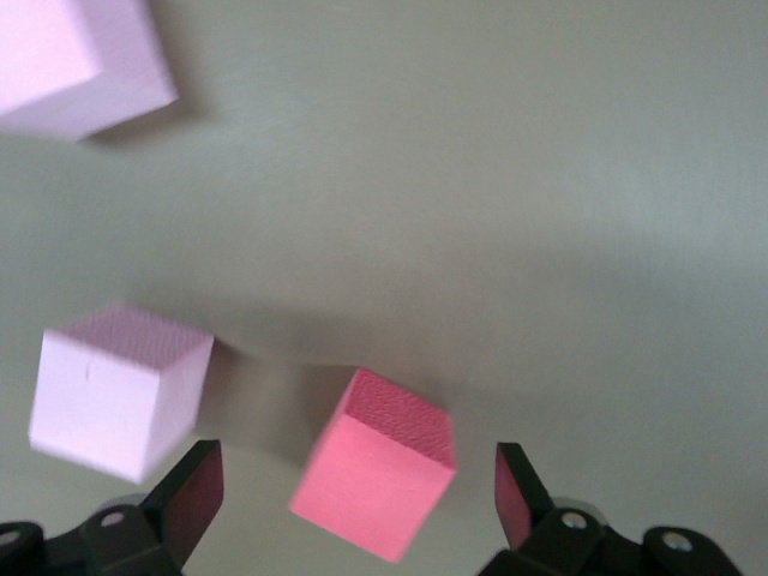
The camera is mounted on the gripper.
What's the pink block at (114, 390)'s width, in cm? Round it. Roughly 9cm
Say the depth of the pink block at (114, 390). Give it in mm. Roughly 222mm
